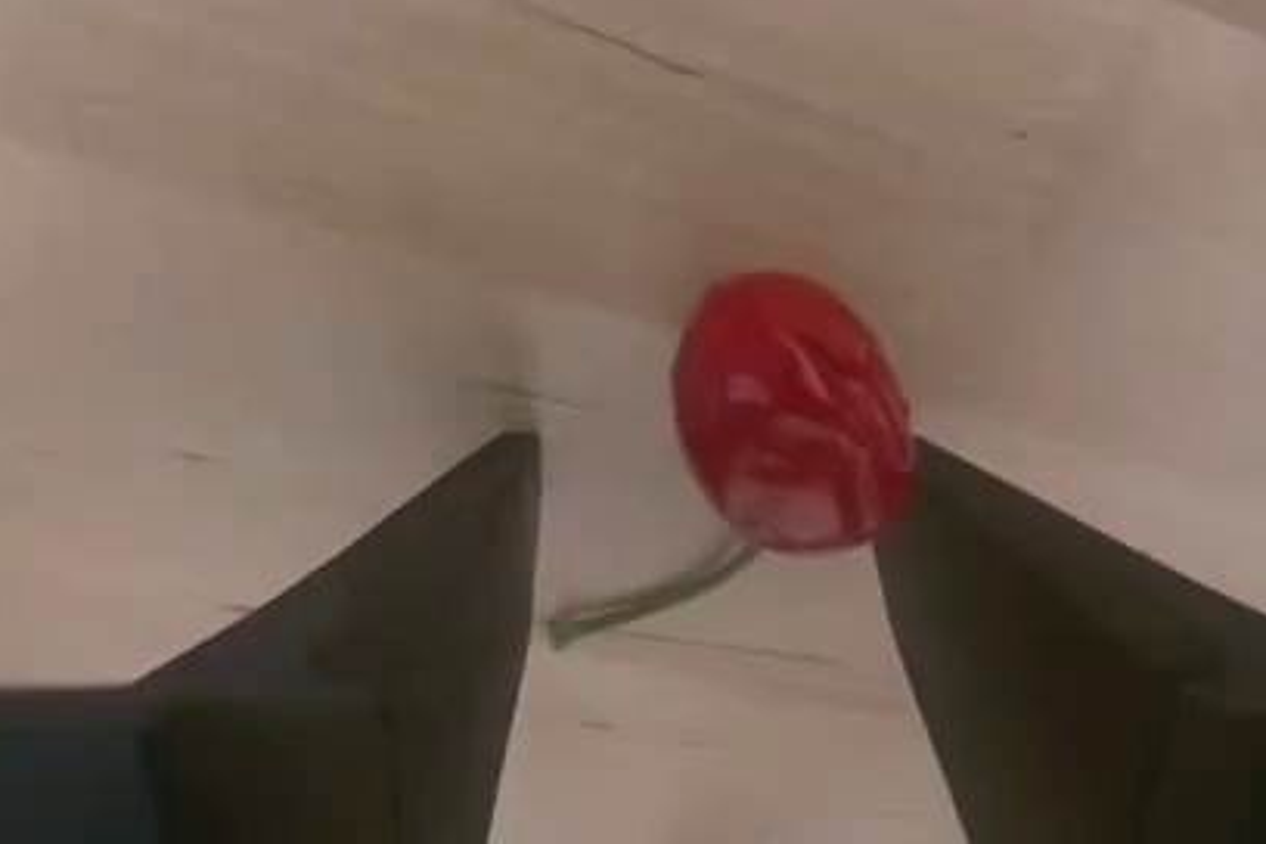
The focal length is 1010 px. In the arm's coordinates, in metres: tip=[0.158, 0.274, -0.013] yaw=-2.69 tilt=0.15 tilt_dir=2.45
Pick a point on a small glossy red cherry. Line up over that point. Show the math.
Small glossy red cherry: at (792, 411)
Where the gripper would land: (720, 464)
Gap right in the picture ≈ 0.004 m
Gap up in the picture ≈ 0.017 m
Picture right, in the arm's axes = (cos(yaw), sin(yaw)) = (cos(-2.69), sin(-2.69)) = (-0.900, -0.436)
Picture up, in the arm's axes = (-sin(yaw), cos(yaw)) = (0.436, -0.900)
Move = gap right × picture right + gap up × picture up = 0.004 × (-0.900, -0.436) + 0.017 × (0.436, -0.900) = (0.004, -0.017) m
New position = tip + move = (0.158, 0.274) + (0.004, -0.017) = (0.162, 0.257) m
Distance to move = √(0.004² + (-0.017)²) = 0.017 m
Lined up before moving (within 0.02 m)? 0.017 < 0.02, so yes
